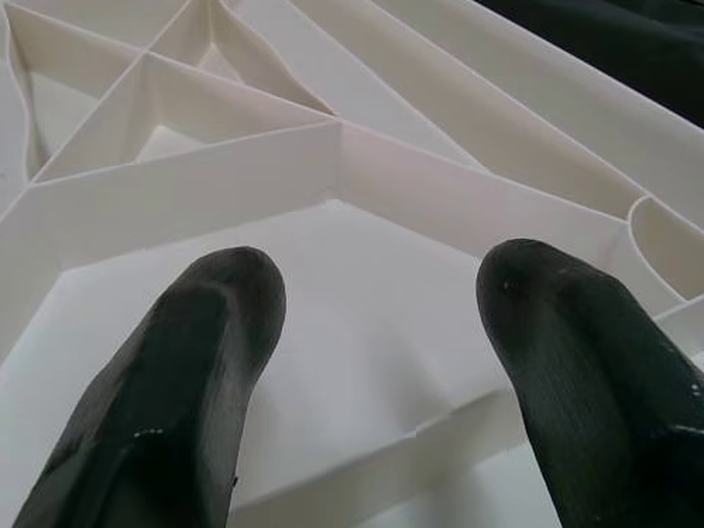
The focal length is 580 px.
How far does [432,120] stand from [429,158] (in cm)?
7.4

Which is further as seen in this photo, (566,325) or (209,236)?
(209,236)

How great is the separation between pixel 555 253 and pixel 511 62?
7.91 inches

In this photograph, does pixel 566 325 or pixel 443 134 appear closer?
pixel 566 325

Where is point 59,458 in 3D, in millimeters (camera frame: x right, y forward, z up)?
(-31, 60, -20)

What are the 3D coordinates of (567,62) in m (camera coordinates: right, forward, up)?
(0.092, 0.242, 0.086)

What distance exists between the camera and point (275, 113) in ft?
0.68

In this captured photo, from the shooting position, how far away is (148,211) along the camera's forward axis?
18.0 cm

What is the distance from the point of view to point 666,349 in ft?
0.22

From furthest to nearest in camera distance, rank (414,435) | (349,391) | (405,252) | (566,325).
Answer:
(405,252), (349,391), (414,435), (566,325)

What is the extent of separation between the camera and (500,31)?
27.1 cm

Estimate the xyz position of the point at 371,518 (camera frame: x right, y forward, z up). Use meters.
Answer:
(0.004, 0.135, -0.058)

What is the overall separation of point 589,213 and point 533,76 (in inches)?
4.25

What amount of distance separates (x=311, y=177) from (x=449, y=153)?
0.07 metres

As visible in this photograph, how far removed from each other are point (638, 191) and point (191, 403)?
0.17m

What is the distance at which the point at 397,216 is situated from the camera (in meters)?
0.21

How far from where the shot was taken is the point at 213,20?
27.9 cm

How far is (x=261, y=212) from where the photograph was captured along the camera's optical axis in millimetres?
200

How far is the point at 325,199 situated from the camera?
0.688 ft

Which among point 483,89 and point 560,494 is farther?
point 483,89

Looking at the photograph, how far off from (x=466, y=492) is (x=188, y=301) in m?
0.09

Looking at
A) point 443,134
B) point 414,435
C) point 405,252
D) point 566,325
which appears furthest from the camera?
point 443,134

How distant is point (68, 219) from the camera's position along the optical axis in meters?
0.17
